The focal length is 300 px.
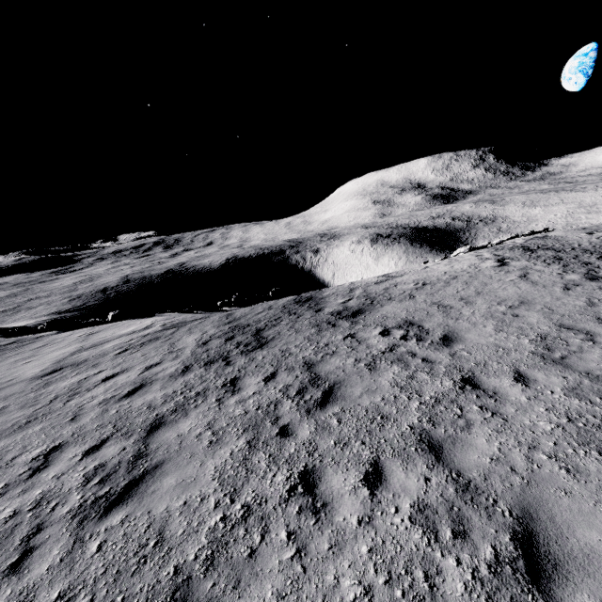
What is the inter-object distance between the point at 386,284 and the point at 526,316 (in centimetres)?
758

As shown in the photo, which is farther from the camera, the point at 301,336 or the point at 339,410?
the point at 301,336

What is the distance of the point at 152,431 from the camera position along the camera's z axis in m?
6.69

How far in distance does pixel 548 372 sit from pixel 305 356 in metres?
5.86

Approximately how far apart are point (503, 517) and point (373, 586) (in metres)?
1.84

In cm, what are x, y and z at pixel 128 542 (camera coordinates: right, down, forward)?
(-241, 337, 421)

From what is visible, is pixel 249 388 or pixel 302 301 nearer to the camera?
pixel 249 388

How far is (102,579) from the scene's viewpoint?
377cm

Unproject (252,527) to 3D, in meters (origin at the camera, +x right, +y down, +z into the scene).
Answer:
(-0.67, 3.12, 4.15)

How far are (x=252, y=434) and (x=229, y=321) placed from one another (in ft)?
28.7

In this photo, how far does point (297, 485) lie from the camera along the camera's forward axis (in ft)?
15.4

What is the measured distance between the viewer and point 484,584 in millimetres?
3131

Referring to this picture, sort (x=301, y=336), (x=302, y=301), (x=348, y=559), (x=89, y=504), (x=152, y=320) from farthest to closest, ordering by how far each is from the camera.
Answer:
(x=152, y=320)
(x=302, y=301)
(x=301, y=336)
(x=89, y=504)
(x=348, y=559)

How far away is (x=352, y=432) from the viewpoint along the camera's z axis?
5641mm

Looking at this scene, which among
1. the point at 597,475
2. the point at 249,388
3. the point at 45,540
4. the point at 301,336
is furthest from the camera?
the point at 301,336

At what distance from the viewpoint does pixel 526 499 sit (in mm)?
3910

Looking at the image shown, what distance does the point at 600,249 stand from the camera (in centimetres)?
1588

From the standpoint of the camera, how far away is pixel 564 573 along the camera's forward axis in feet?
10.2

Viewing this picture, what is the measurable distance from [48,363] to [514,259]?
23.5 meters

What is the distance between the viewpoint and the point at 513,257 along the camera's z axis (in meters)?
17.5

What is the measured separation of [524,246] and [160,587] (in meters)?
24.3

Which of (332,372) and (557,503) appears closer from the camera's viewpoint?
(557,503)

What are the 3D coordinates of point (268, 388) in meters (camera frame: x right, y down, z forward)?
(-0.83, 2.22, 7.69)
